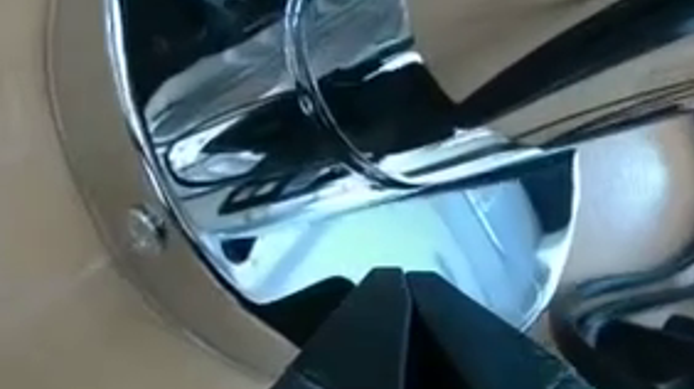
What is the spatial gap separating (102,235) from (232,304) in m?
0.021

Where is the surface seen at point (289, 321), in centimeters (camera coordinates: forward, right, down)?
(11.6, -0.9, 1.8)

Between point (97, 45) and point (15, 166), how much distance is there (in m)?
0.020

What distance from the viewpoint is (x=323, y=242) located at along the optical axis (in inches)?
4.83

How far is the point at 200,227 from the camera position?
111 millimetres

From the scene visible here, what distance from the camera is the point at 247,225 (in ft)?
0.374

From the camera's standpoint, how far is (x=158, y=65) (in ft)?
0.362

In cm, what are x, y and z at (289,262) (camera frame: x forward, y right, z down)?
(11.8, -0.9, 1.0)

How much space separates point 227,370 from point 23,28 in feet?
0.188

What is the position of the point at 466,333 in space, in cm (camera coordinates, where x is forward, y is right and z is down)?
(8.4, 1.2, 1.4)

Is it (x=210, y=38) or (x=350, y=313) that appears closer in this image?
(x=350, y=313)

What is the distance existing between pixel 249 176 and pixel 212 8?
1.02 inches

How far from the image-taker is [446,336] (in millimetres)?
83

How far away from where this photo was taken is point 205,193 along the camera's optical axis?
0.364ft

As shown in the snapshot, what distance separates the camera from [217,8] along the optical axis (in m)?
0.116

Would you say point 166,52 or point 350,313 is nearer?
point 350,313

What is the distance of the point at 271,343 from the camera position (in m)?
0.116

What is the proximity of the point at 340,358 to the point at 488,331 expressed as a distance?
1.7 centimetres

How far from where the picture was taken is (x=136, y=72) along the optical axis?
0.109 meters

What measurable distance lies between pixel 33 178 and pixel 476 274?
0.245 ft
